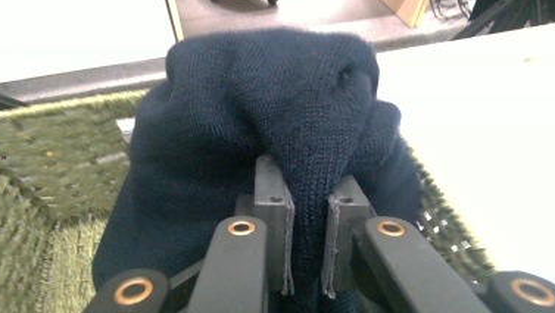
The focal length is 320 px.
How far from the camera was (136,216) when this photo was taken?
13.0cm

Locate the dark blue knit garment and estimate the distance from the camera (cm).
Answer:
(276, 122), 9.4 cm

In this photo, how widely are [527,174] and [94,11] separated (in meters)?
1.33

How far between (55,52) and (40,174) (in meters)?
1.26

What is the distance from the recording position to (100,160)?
8.98 inches

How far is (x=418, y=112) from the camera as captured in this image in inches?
14.58

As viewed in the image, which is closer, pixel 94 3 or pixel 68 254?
pixel 68 254

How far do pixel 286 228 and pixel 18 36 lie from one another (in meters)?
1.45

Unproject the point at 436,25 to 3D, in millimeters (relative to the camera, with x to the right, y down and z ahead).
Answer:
(824, -681, 1689)

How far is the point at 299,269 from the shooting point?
0.09 metres

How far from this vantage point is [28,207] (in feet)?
0.74

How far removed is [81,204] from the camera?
25.5 cm

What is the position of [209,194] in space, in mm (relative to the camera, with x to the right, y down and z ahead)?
(-25, 14, 115)

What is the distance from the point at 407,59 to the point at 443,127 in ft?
0.51

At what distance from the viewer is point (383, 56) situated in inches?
18.66

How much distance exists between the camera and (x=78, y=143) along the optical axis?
8.24 inches

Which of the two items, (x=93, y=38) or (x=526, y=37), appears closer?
(x=526, y=37)

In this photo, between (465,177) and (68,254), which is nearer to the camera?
(68,254)
